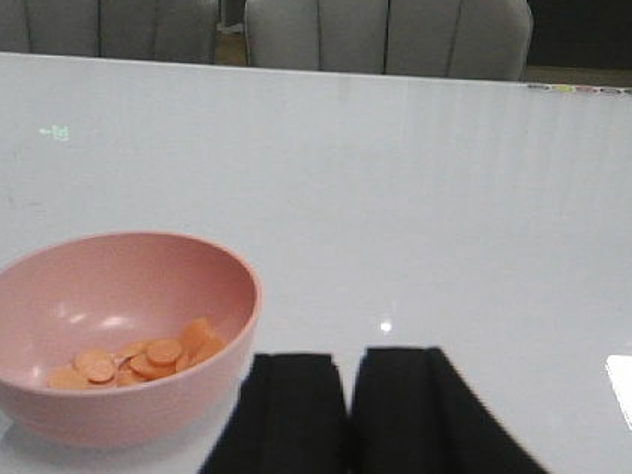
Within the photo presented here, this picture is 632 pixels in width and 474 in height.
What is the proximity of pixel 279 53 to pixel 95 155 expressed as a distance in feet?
2.179

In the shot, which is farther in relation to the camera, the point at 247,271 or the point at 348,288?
the point at 348,288

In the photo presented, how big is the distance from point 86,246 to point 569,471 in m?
0.271

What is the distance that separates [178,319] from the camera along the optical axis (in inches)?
16.24

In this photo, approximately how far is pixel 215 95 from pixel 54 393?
0.555m

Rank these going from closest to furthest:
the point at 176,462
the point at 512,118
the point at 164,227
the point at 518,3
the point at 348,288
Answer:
the point at 176,462
the point at 348,288
the point at 164,227
the point at 512,118
the point at 518,3

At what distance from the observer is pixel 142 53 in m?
1.371

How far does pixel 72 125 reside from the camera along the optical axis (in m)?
0.715

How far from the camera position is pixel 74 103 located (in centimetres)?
77.1

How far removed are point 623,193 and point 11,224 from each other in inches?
19.04

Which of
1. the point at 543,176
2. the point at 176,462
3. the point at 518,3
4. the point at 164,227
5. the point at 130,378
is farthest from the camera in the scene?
the point at 518,3

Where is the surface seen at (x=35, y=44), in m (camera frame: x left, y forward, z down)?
(0.520, 1.379, -0.358)

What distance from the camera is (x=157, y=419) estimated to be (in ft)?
1.032

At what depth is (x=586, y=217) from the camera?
0.580m

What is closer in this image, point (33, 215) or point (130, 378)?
point (130, 378)

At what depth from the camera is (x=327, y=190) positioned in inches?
23.82

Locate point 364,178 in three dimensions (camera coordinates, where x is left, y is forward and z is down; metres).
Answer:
(-0.042, 0.629, -0.050)

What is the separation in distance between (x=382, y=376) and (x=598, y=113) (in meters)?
0.766

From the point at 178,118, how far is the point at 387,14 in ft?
2.269

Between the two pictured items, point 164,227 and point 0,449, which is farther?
point 164,227

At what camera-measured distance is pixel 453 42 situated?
1272 mm

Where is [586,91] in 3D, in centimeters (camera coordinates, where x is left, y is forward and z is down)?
(-31.9, 86.4, -17.2)

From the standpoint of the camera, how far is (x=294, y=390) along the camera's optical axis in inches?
4.07
